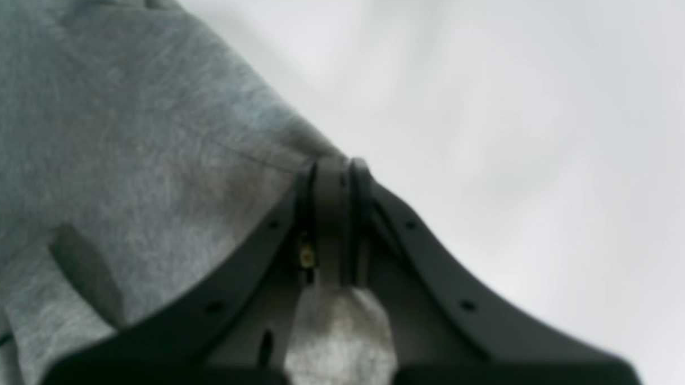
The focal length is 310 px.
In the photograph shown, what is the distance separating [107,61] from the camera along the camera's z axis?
0.396 feet

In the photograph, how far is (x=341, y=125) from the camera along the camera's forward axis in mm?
157

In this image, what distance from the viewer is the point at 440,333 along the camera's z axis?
0.06 m

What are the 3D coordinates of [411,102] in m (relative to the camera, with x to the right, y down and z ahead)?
(0.035, -0.046, 0.158)

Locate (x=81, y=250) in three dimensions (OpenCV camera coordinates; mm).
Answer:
(-109, 24, 127)

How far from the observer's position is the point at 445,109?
0.16m

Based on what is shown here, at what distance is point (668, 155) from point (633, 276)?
6.8 cm

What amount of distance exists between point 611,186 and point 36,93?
0.27 meters

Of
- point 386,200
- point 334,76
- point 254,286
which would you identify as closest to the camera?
point 254,286

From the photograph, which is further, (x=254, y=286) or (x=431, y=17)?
(x=431, y=17)

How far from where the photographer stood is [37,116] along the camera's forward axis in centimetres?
12.2

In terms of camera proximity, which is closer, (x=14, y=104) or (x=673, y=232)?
(x=14, y=104)

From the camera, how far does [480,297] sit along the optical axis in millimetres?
60

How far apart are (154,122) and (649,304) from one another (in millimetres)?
265

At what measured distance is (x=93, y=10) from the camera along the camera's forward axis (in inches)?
4.65

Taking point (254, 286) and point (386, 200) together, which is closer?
point (254, 286)

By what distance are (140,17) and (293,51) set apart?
2.55 inches

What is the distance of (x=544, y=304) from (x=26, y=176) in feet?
0.82

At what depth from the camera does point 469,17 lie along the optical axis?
15.8 centimetres

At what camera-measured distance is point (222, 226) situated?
0.13 m

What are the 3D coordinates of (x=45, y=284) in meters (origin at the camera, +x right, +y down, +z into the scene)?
(-0.122, 0.038, 0.125)

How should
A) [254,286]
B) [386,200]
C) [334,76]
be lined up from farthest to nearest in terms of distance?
[334,76], [386,200], [254,286]

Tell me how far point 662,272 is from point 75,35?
304mm
